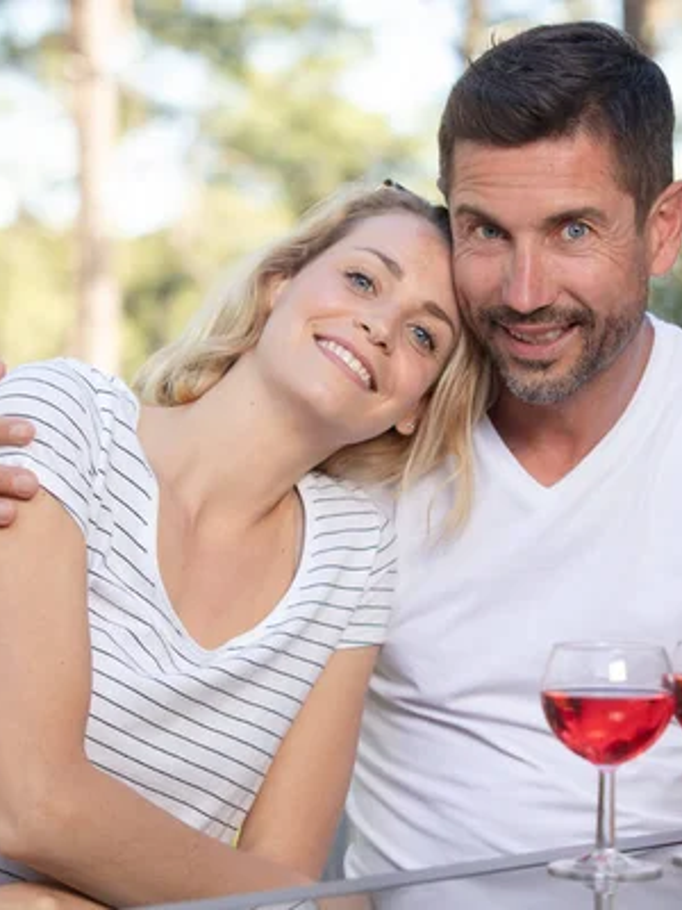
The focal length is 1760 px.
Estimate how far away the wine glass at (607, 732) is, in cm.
189.9
